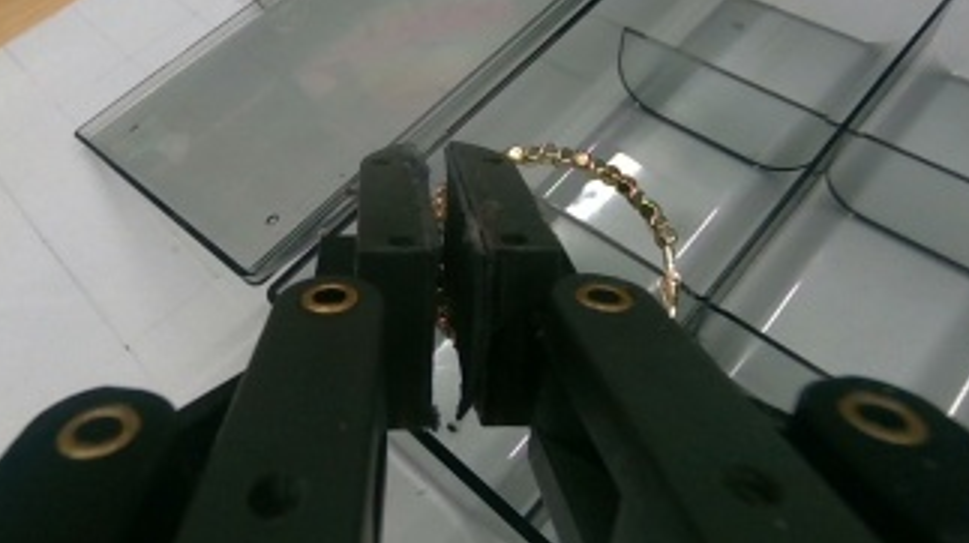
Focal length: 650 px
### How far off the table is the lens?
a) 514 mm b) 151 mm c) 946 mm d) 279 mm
b)

